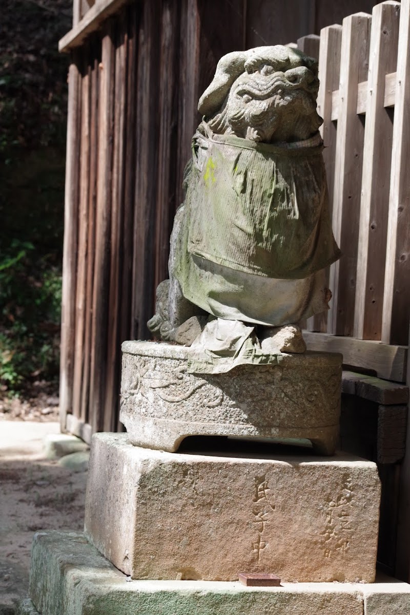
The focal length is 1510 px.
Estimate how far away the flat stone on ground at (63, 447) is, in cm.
1199.2
